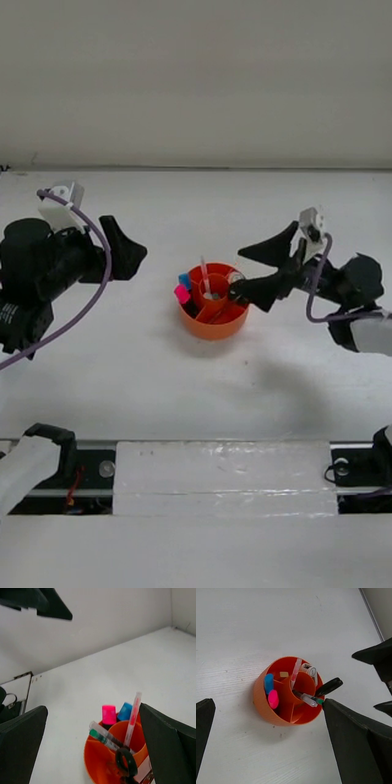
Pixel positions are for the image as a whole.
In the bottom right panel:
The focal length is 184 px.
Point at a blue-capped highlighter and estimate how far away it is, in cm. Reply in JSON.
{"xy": [268, 682], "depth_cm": 34.6}
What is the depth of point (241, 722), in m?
0.411
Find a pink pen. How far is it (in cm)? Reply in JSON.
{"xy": [295, 672], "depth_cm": 34.8}
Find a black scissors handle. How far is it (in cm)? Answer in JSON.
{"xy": [329, 687], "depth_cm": 36.1}
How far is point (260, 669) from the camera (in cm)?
46.8
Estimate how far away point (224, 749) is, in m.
0.380
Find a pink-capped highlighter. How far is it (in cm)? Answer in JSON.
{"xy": [273, 699], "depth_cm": 34.0}
